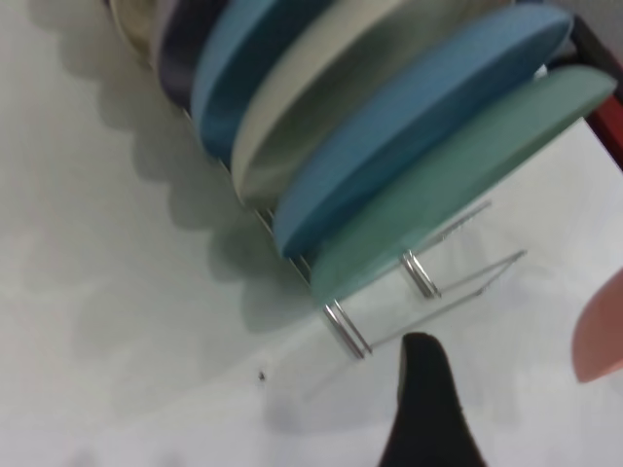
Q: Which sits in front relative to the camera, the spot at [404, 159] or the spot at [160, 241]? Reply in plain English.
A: Measured from the camera, the closer of the spot at [404, 159] and the spot at [160, 241] is the spot at [404, 159].
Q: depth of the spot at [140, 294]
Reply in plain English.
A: The spot at [140, 294] appears at a camera distance of 33.6 cm.
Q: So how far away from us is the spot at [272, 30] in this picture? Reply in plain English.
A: In this image, the depth of the spot at [272, 30] is roughly 27.5 cm.
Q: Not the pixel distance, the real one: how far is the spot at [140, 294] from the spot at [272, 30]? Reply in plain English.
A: Straight-line distance, the spot at [140, 294] to the spot at [272, 30]: 16.1 cm.
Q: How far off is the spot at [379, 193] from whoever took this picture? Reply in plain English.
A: Seen from the camera, the spot at [379, 193] lies at a depth of 27.1 cm.
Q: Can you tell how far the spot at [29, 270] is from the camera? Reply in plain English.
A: Relative to the camera, the spot at [29, 270] sits at a depth of 31.1 cm.
